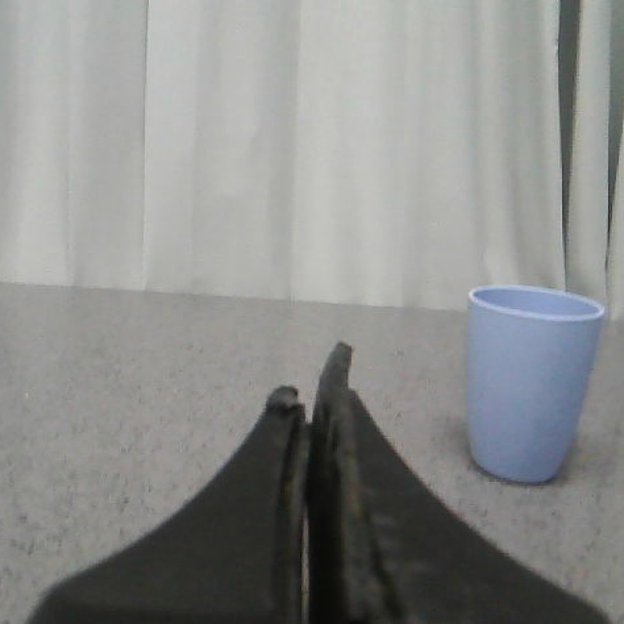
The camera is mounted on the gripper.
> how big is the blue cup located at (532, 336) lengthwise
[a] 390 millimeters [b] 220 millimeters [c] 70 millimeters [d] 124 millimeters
[d] 124 millimeters
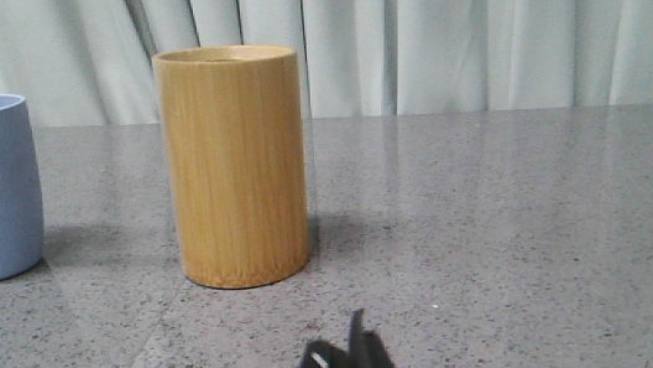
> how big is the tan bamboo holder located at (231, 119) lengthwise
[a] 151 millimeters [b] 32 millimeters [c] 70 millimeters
[a] 151 millimeters
